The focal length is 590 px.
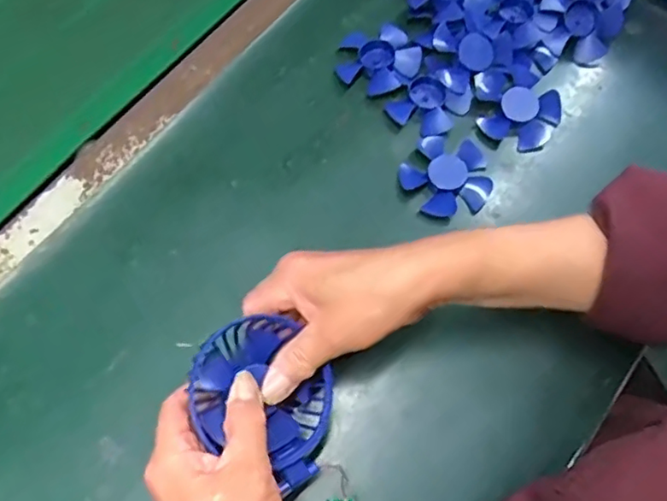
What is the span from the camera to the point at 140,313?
1.427ft

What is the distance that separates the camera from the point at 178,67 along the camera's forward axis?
519 millimetres

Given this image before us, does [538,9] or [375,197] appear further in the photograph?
[538,9]

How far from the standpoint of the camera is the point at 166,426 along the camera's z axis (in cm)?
33.4

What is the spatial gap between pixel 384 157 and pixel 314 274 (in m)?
0.172

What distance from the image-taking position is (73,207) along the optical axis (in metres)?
0.464

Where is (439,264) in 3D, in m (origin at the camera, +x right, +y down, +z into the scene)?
(0.062, 0.008, 0.345)

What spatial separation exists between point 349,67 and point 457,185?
0.144 meters

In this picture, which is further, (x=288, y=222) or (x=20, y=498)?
(x=288, y=222)

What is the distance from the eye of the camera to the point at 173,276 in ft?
1.472

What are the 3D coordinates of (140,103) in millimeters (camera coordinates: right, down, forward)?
(-167, -128, 509)

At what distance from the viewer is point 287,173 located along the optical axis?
0.476 metres

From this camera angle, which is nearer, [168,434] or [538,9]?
[168,434]

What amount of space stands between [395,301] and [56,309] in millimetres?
255

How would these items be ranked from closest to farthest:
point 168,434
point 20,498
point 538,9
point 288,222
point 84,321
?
1. point 168,434
2. point 20,498
3. point 84,321
4. point 288,222
5. point 538,9

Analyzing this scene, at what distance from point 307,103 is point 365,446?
0.282m

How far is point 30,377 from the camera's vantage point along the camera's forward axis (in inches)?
16.34

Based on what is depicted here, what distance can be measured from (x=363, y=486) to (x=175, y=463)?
0.454ft

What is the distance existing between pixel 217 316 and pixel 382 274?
0.512 ft

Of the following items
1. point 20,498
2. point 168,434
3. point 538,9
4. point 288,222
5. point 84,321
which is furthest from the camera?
point 538,9

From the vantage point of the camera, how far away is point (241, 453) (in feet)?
1.022

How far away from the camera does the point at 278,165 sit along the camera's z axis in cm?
48.1

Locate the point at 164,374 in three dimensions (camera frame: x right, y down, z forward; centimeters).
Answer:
(-12.0, 8.9, 41.8)
